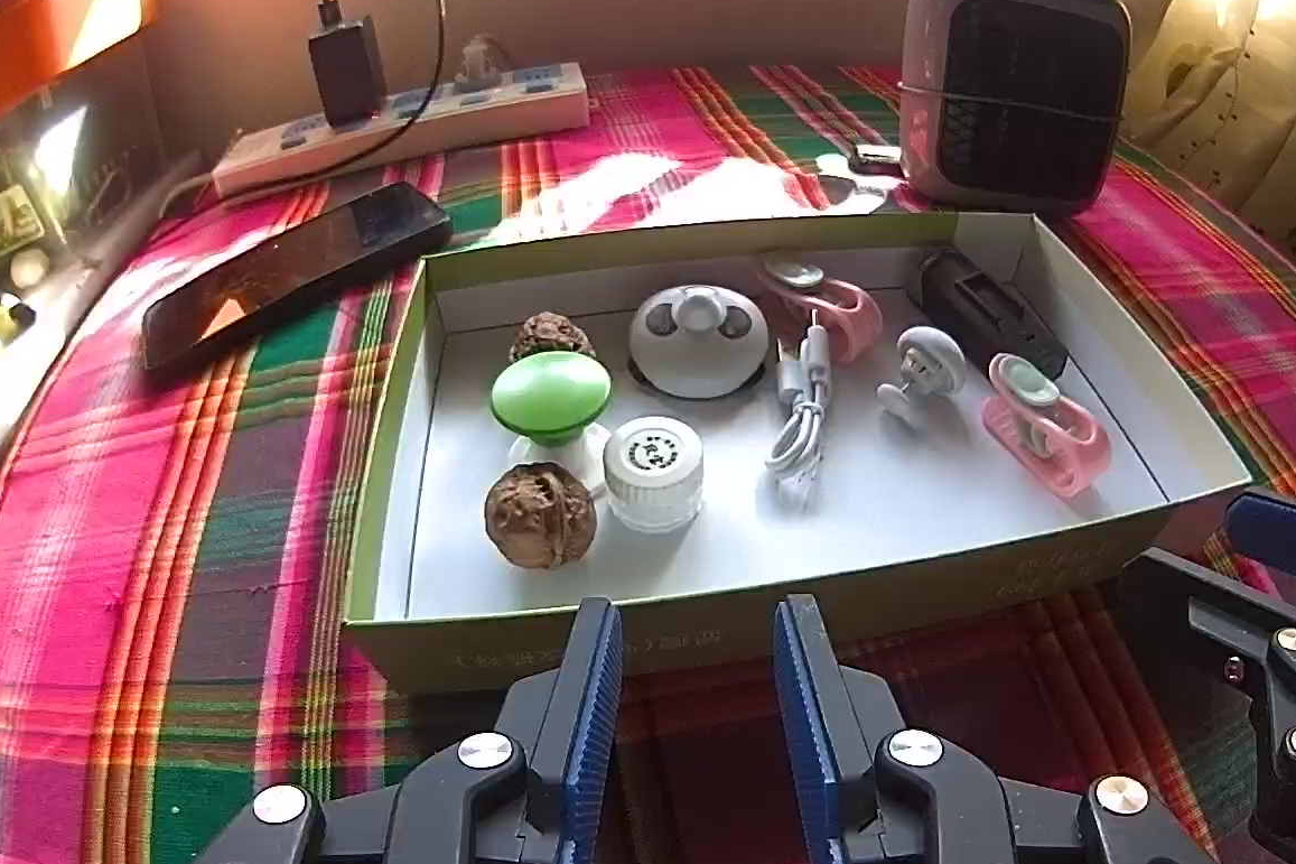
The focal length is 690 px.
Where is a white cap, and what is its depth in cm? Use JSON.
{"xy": [653, 455], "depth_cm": 18.4}
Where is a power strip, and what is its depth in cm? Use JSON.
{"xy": [529, 101], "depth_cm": 37.7}
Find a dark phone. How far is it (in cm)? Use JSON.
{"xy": [367, 238], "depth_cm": 28.7}
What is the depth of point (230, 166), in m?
0.351
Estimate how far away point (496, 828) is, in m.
0.069
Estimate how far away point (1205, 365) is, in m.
0.244
